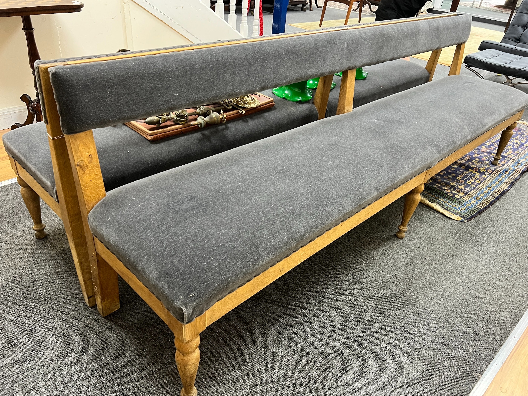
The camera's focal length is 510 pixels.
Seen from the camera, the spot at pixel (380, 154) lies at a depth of 2.43 metres.
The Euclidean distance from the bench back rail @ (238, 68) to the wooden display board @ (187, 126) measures 0.42 metres.
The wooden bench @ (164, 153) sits 2.36 metres from the camera.
